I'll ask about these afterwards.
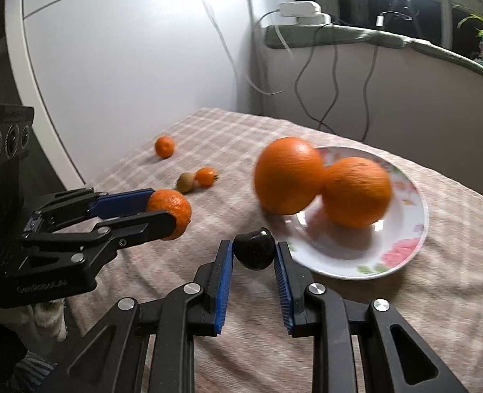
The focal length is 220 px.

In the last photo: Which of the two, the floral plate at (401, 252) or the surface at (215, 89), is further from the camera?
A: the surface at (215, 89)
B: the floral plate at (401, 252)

A

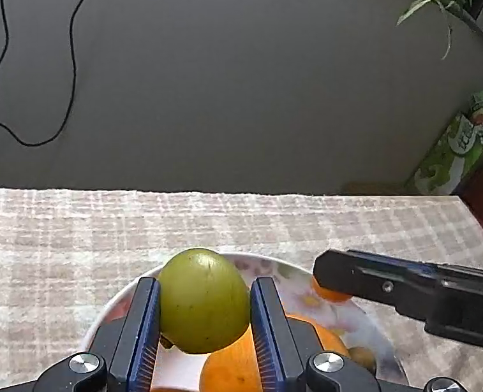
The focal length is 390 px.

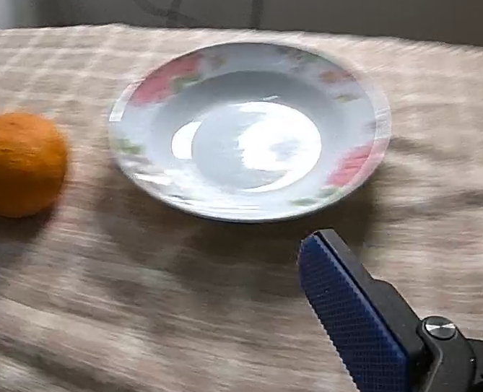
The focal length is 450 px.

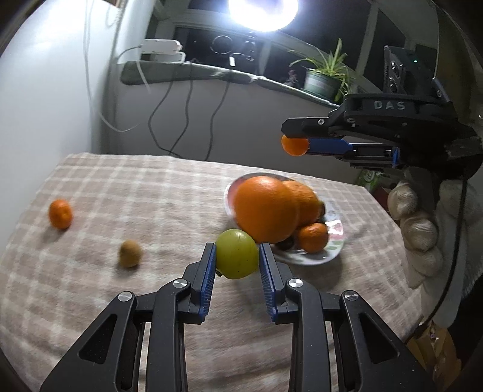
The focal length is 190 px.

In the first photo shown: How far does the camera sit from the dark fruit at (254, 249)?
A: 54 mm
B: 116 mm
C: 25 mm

B

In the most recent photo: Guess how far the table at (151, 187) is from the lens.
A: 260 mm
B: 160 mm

A

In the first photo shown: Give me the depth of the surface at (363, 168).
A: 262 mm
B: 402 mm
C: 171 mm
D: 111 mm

C

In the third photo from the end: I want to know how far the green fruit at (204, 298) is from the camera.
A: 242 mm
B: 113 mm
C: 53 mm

B

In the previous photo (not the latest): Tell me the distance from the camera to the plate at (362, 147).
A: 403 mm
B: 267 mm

B

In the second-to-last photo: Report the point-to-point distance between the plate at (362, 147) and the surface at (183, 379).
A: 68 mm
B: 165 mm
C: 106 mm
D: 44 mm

B

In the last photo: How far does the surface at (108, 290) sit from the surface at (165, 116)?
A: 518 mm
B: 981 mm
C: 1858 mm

A

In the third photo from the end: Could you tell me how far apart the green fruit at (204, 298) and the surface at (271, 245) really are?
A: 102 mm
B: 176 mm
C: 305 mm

B

